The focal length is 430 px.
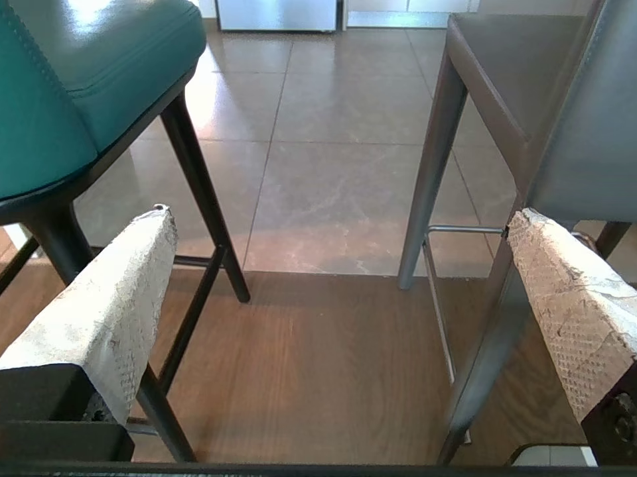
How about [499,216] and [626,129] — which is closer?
[626,129]

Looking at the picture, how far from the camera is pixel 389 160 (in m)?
1.345

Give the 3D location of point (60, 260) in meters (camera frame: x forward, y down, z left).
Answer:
(0.398, 0.020, 0.245)

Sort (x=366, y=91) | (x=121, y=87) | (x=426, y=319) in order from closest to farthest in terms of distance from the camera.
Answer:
(x=121, y=87) < (x=426, y=319) < (x=366, y=91)

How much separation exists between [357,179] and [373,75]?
2.482ft

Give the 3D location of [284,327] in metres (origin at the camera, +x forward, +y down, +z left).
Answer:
(0.888, 0.185, 0.069)

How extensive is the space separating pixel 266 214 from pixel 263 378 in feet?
1.551

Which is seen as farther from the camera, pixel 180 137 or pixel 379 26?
pixel 379 26

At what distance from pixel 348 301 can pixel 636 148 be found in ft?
2.260

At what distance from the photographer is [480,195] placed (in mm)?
1211

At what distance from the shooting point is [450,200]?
1197mm

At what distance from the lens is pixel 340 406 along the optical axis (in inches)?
30.19

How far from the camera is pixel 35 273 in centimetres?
95.8

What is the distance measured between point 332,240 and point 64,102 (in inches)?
31.72

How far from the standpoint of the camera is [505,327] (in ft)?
1.413

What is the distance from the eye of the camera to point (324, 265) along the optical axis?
101.6 centimetres

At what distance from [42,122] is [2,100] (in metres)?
0.029

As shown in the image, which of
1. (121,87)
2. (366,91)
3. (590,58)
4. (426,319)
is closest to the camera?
(590,58)

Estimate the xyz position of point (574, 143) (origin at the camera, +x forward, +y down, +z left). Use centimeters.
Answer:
(30.1, -6.6, -17.8)

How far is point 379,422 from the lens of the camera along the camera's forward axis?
0.745 metres

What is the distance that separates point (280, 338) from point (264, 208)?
0.415 m

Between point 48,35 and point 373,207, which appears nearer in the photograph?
point 48,35

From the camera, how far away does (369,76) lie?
5.948 ft
